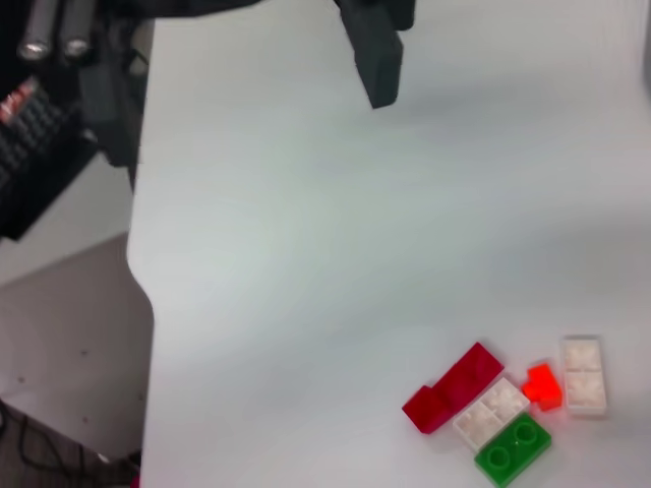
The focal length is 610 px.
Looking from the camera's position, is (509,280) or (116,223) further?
(116,223)

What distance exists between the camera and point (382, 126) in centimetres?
40.6

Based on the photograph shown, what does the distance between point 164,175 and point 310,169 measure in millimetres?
113

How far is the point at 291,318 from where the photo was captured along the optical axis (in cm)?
34.1

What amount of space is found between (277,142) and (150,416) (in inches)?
7.77

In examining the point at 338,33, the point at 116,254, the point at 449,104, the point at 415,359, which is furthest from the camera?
the point at 116,254

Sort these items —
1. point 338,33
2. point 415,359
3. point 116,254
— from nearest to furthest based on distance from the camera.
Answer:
point 415,359 < point 338,33 < point 116,254

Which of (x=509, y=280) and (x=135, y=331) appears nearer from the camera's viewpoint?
(x=509, y=280)

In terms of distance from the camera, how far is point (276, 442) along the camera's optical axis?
304 millimetres

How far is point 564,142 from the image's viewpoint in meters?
0.358

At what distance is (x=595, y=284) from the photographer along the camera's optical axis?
30.4 centimetres

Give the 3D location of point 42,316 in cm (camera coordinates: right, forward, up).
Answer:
(-34.1, 73.2, -8.1)

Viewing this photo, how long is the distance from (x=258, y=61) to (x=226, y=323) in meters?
0.233

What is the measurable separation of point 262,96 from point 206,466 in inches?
10.62

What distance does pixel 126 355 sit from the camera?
0.831 metres

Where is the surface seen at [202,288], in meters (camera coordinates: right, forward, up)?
(-0.078, 0.371, -0.024)

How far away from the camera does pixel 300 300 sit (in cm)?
34.6

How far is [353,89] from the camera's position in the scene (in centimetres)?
43.5

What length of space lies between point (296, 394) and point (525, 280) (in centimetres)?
13.1

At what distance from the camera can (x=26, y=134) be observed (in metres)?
0.782

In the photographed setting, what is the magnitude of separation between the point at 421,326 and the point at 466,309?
2.4cm

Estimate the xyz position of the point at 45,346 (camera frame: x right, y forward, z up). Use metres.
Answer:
(-0.355, 0.770, -0.122)
